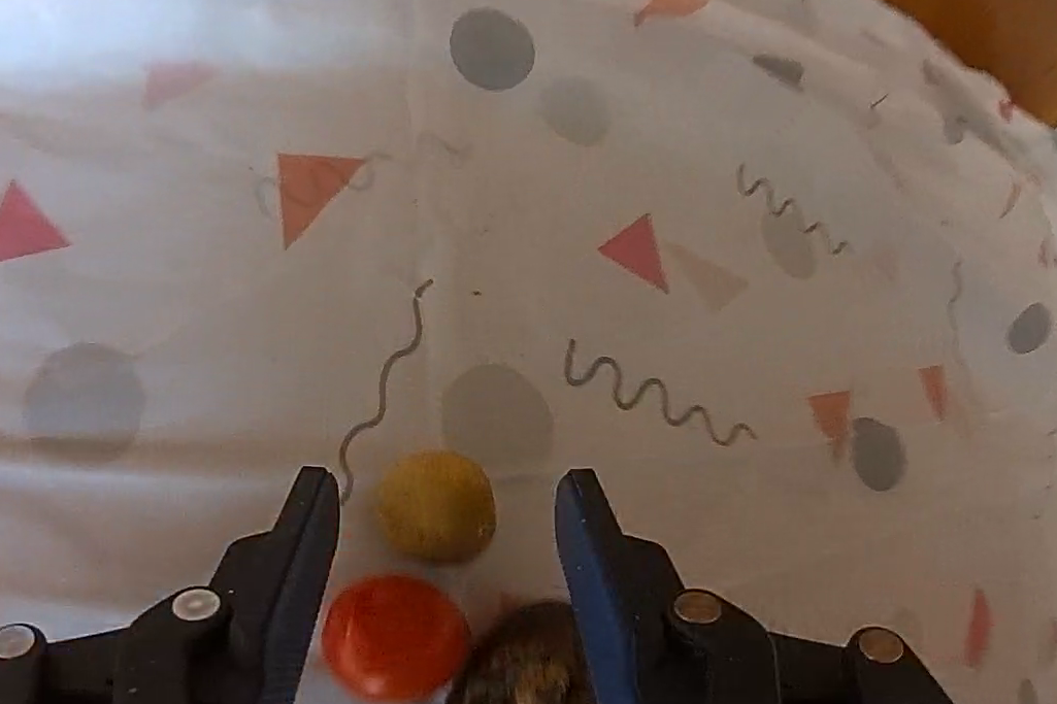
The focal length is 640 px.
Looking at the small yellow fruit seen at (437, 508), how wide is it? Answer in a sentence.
I'd say 2.5 centimetres.
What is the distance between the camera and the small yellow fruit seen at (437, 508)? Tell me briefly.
About 12.5 centimetres.
